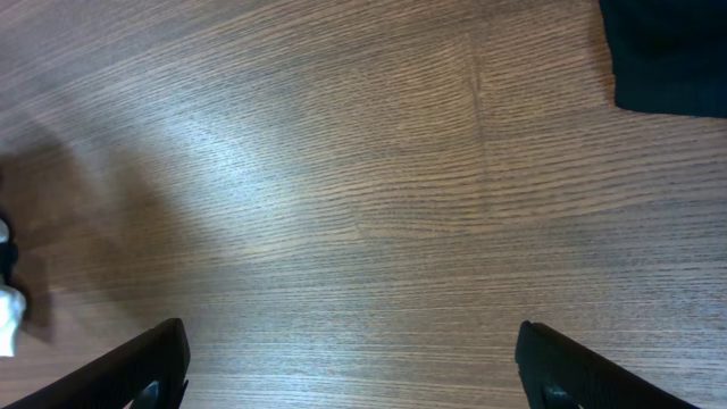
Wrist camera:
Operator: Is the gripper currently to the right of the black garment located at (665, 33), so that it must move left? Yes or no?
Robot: No
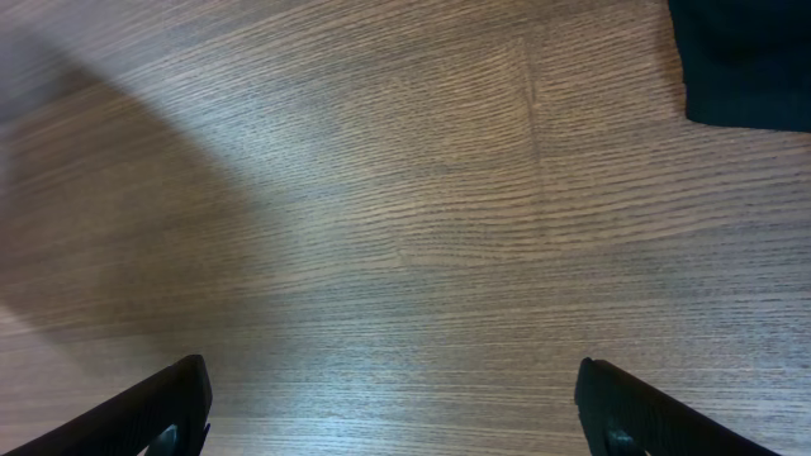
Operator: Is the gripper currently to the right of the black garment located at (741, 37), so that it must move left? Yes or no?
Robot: No
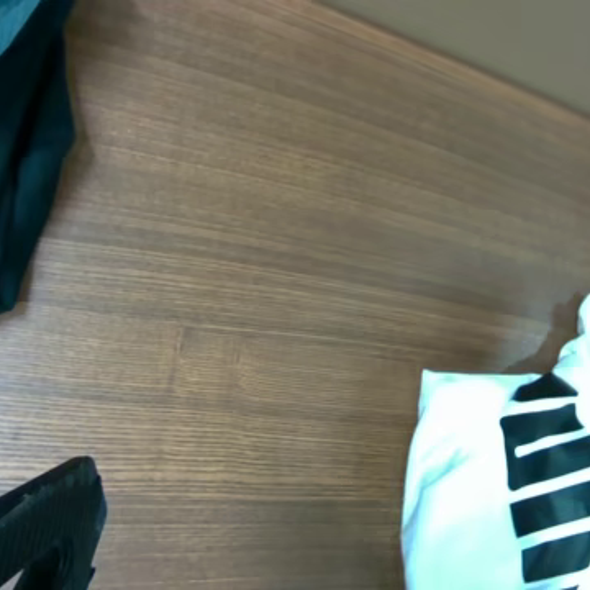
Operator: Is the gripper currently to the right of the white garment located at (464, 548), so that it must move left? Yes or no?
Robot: No
